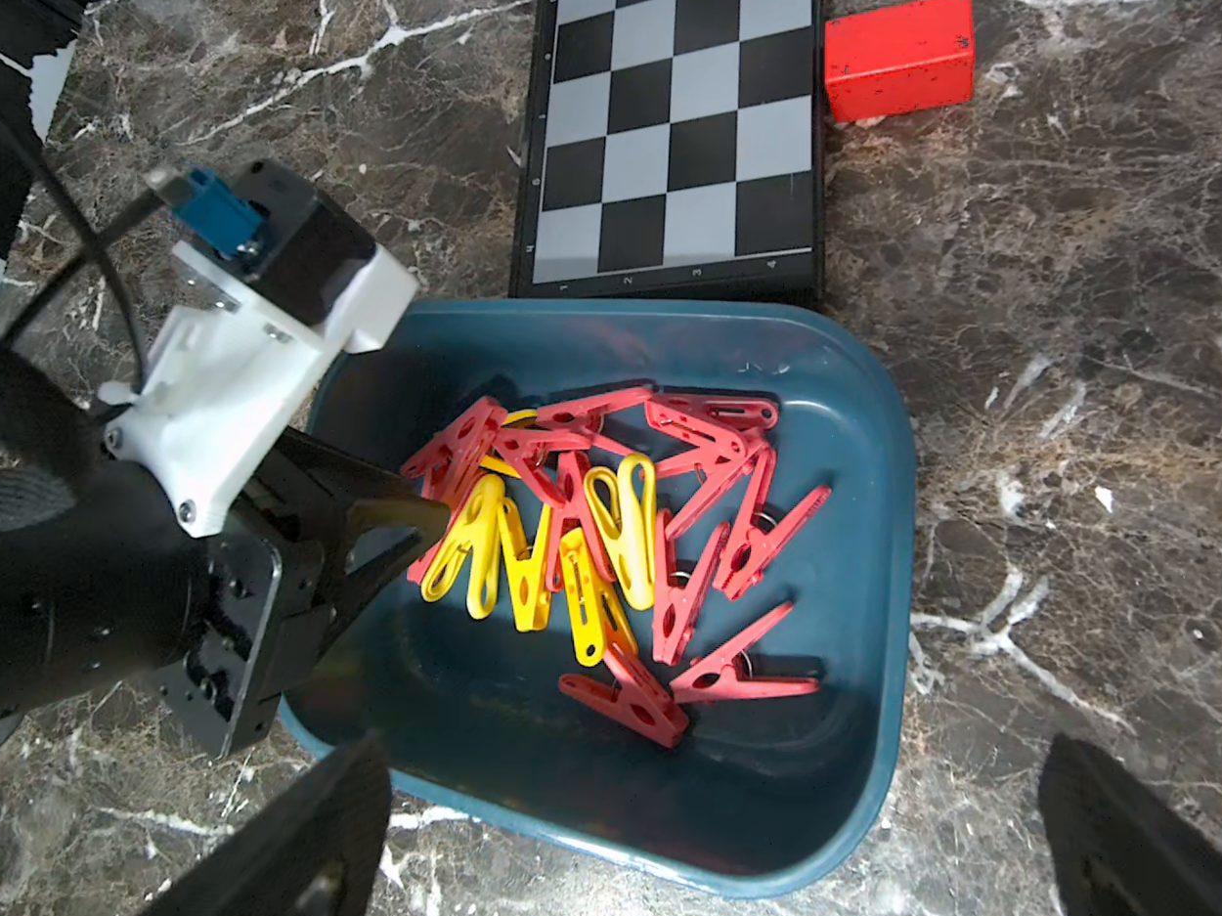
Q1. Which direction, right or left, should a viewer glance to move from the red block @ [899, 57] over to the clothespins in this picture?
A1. left

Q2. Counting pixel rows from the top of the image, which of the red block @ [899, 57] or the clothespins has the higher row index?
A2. the clothespins

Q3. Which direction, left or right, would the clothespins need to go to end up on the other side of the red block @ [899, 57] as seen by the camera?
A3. right

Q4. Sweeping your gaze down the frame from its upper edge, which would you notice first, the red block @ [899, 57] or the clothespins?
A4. the red block

